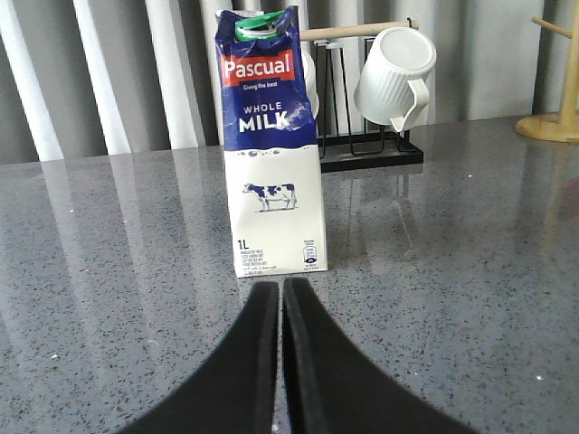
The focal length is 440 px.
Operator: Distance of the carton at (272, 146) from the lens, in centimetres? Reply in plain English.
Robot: Roughly 30.7 centimetres from the viewpoint.
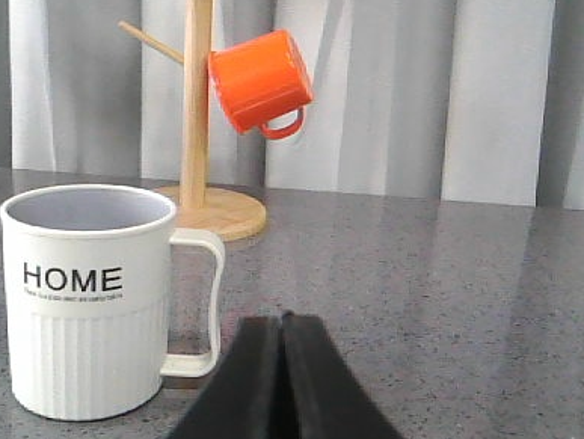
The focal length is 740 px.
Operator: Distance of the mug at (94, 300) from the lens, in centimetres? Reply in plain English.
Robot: Roughly 33.5 centimetres from the viewpoint.
